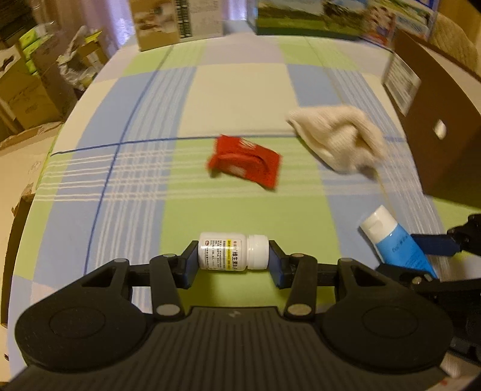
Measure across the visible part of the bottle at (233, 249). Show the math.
Physical size ≈ 2.5 cm
Edge pixels: (232, 270), (234, 233)
Apparent size = √((234 − 232)² + (270 − 233)²) = 37 px
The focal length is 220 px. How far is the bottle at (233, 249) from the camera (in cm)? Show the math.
Depth = focal length × physical size / apparent size = 220 × 2.5 / 37 = 14.9 cm
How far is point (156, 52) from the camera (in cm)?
37.3
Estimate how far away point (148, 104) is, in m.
0.278
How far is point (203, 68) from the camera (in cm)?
32.4
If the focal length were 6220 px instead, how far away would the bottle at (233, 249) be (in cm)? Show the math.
Depth = focal length × physical size / apparent size = 6220 × 2.5 / 37 = 420.3 cm
